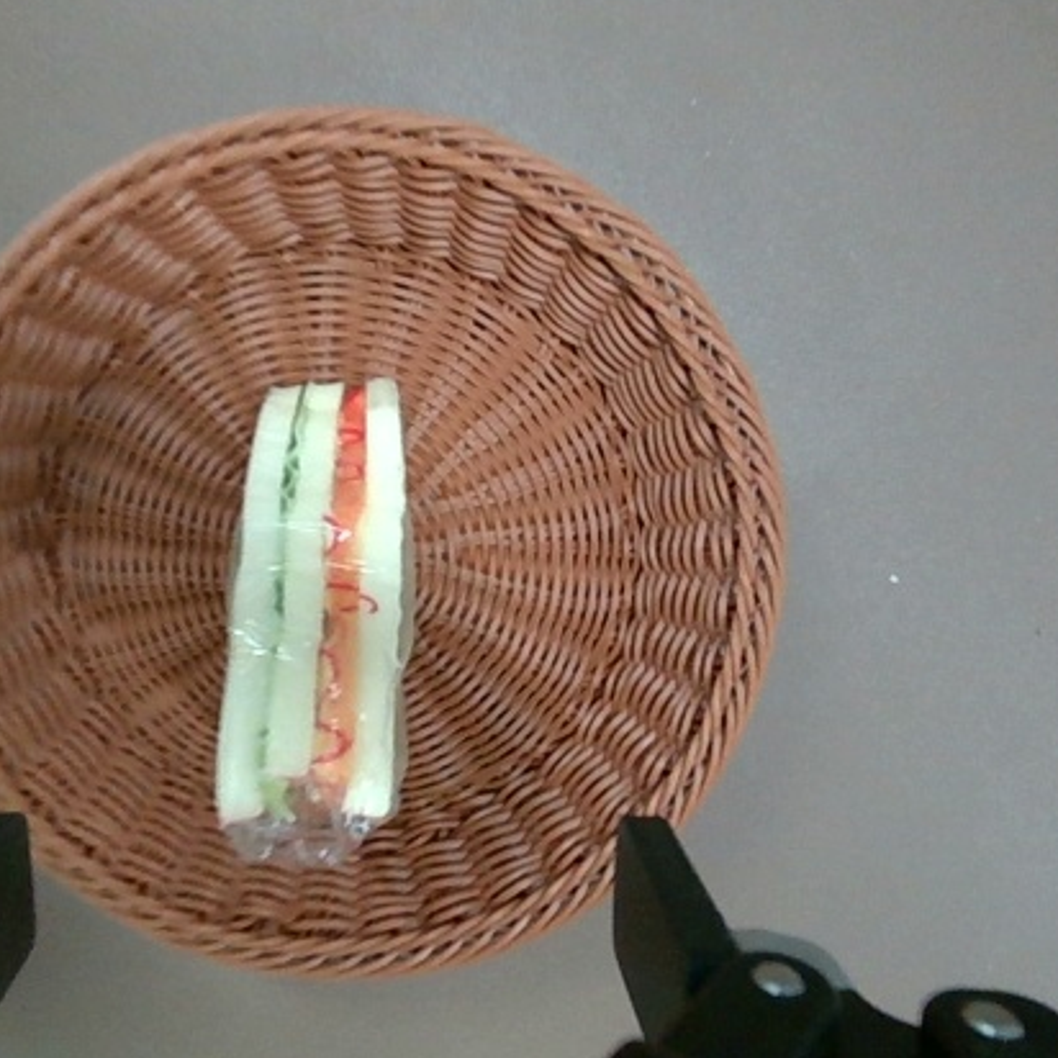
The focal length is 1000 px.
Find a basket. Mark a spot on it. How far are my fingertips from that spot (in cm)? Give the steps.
Where the fingertips would meet: pixel (331, 830), depth ≈ 16.3 cm
Basket: pixel (604, 399), depth ≈ 36.3 cm
Ahead = object depth - fingertip depth = 36.3 - 16.3 = 20.0 cm
Right of the fingertips ≈ 8.5 cm
Down from the fingertips ≈ -9.3 cm
Distance = √(ahead² + right² + down²) = √(20.0² + 8.5² + (-9.3)²) = 23.6 cm
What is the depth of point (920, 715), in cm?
39.0
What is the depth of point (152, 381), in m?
0.362
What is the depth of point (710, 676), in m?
0.334
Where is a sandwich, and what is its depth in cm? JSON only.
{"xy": [317, 653], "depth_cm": 28.0}
